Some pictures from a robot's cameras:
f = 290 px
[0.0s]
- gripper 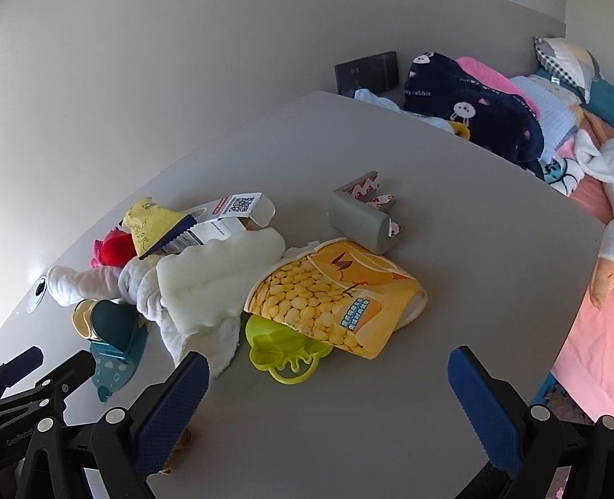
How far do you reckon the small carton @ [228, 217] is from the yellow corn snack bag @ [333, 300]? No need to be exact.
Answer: approximately 9 cm
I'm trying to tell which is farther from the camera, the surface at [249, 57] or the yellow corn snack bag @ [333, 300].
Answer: the surface at [249, 57]
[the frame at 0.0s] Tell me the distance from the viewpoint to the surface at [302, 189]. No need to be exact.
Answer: approximately 29 cm
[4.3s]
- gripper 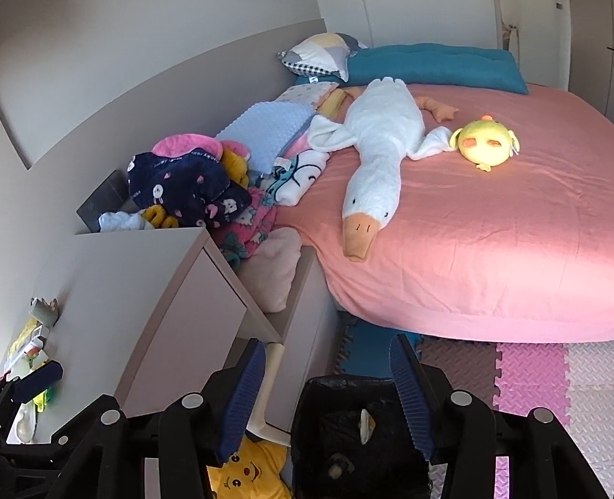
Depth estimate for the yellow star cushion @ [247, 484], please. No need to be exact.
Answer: approximately 64 cm
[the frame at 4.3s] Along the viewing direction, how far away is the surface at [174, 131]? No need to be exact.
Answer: approximately 86 cm
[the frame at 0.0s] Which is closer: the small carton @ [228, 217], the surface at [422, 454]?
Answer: the surface at [422, 454]
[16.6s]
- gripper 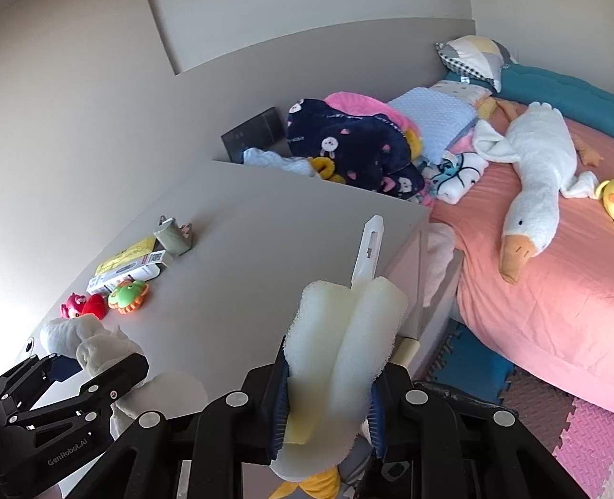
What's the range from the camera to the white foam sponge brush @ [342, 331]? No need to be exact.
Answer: approximately 10 cm
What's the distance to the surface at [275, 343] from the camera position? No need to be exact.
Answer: approximately 25 cm
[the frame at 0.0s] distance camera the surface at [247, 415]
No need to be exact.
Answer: approximately 16 cm
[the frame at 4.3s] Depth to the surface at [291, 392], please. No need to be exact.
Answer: approximately 64 cm
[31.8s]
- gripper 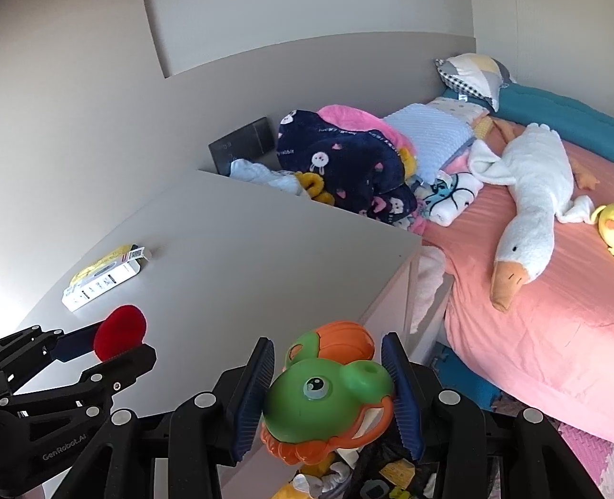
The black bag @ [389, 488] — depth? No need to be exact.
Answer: approximately 59 cm
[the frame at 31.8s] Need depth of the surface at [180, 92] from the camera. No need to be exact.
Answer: approximately 49 cm
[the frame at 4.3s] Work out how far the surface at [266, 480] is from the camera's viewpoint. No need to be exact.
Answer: approximately 67 cm
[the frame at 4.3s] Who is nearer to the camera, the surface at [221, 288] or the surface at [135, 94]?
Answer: the surface at [221, 288]
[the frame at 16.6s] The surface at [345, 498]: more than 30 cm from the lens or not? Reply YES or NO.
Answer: YES
